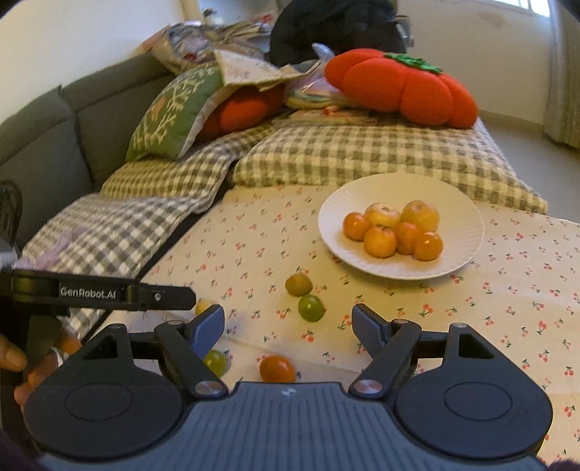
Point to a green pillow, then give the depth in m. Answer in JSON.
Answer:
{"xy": [174, 112], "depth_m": 0.536}

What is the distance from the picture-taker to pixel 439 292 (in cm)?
26.6

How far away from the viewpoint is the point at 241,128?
66.1 cm

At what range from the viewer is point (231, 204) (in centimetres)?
50.9

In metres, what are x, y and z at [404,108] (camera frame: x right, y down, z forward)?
(0.226, -0.268, 0.437)

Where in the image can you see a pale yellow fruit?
(201, 305)

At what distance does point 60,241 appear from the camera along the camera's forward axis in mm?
413

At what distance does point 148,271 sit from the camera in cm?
41.4

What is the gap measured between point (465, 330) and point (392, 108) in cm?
50.7

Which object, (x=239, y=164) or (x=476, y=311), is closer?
(x=476, y=311)

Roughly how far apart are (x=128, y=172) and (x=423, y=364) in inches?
33.55

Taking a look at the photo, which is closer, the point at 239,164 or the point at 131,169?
the point at 239,164

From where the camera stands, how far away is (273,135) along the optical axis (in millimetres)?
566

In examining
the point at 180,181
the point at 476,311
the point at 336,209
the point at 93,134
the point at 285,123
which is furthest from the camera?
the point at 93,134

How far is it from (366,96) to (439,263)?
37.4 centimetres

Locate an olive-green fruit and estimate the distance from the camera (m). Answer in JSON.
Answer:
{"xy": [298, 284], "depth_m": 0.302}

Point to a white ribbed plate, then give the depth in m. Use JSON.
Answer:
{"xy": [460, 214], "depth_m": 0.300}

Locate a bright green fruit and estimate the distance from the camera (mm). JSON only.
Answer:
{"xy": [310, 307], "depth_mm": 272}

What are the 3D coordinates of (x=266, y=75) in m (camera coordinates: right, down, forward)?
(-0.053, -0.441, 0.592)

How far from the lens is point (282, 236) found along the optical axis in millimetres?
398

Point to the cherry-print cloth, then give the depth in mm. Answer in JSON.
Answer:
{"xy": [508, 290], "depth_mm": 240}

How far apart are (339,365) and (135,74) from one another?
3.724 ft

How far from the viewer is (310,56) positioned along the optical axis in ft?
3.157
